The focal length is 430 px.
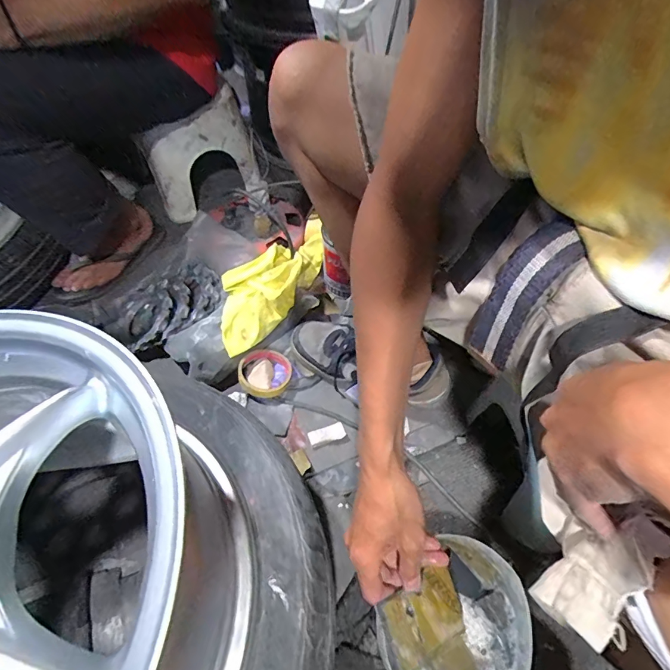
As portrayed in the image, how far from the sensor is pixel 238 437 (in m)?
0.478

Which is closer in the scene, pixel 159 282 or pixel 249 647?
pixel 249 647

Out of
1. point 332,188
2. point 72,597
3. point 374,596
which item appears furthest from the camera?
point 72,597

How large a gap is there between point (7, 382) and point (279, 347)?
419 mm

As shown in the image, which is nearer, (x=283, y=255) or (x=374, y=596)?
(x=374, y=596)

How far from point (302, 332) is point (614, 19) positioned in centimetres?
56.2

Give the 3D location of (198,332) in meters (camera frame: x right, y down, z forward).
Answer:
(-0.219, -0.004, 0.686)

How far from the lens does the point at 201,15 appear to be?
69.7 centimetres

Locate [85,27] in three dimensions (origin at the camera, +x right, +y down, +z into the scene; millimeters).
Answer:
(-308, -380, 525)

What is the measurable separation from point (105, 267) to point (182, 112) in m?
0.355

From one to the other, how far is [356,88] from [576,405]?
1.127 feet

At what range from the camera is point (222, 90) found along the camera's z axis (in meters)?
0.863

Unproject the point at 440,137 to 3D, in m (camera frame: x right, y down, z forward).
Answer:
(0.076, -0.142, 0.308)

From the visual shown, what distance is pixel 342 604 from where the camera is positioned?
1.681 feet

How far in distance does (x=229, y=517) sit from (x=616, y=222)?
409 millimetres

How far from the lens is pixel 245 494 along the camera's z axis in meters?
0.437

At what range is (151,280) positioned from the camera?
31.33 inches

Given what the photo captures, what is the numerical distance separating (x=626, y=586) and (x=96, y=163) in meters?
1.021

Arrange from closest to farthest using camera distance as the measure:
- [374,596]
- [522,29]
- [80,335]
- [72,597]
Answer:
[522,29]
[80,335]
[374,596]
[72,597]

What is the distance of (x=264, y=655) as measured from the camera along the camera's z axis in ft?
1.164

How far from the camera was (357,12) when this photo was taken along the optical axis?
1.919ft

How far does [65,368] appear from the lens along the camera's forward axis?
1.166 ft

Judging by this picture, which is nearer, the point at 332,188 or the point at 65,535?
the point at 332,188
